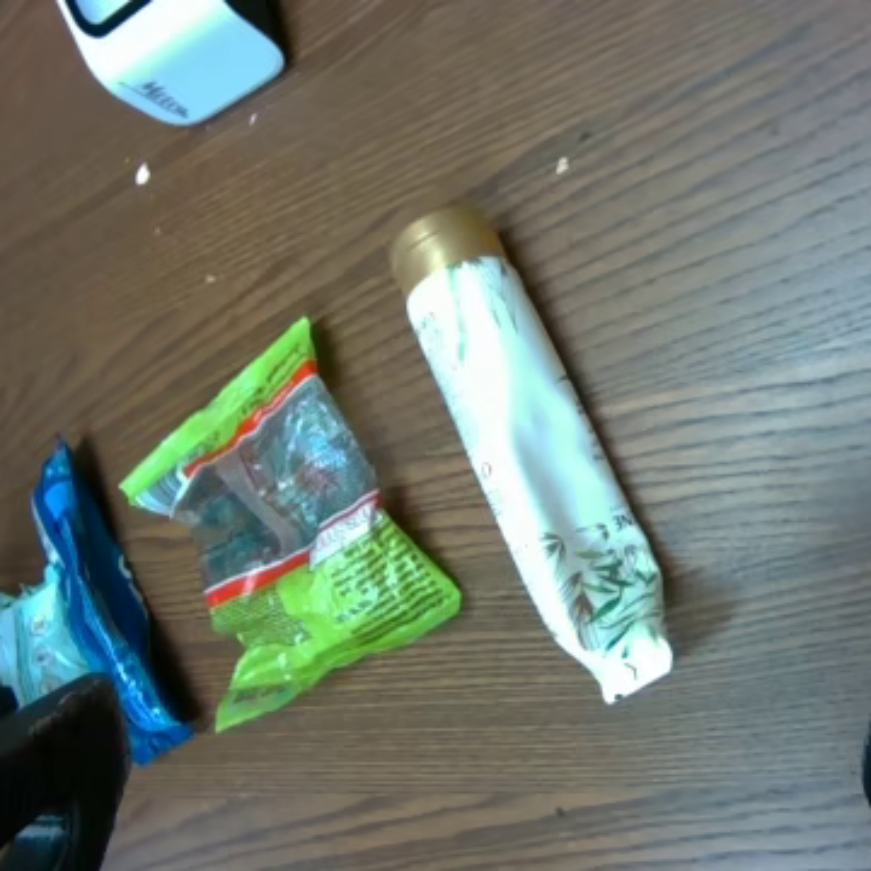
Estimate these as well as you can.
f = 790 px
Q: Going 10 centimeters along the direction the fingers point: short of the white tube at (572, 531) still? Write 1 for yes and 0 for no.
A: 1
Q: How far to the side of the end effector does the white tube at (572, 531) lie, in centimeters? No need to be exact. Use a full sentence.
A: The side-to-side move that centers the gripper on the white tube at (572, 531) is 3 centimeters right.
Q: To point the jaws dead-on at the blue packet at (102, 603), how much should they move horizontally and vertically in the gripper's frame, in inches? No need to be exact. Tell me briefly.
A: Move 9 inches left and 8 inches down.
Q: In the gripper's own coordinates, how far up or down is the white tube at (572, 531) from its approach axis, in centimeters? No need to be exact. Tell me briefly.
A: Move 9 centimeters down.
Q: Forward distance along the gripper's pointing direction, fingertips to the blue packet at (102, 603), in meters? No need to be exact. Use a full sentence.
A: Ignoring sideways offset, the blue packet at (102, 603) is ahead of the fingertips along the gripper's axis by 0.29 meters.
